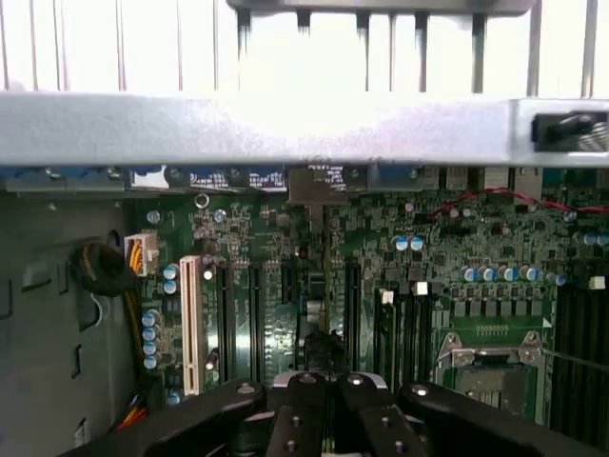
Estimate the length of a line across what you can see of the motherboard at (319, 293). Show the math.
True size: about 27.3 cm
Endpoints: (142, 292), (557, 296)
Size in pixels = sqrt((557 - 142)^2 + (296 - 292)^2) = 415 px
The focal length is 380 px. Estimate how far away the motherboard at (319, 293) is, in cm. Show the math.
Depth = focal length * true size / size in pixels = 380 * 27.3 / 415 = 25.0 cm
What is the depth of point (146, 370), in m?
0.238
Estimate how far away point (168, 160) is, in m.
0.086
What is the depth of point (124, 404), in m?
0.225
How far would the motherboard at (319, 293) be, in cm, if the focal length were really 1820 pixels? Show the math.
Depth = focal length * true size / size in pixels = 1820 * 27.3 / 415 = 119.7 cm
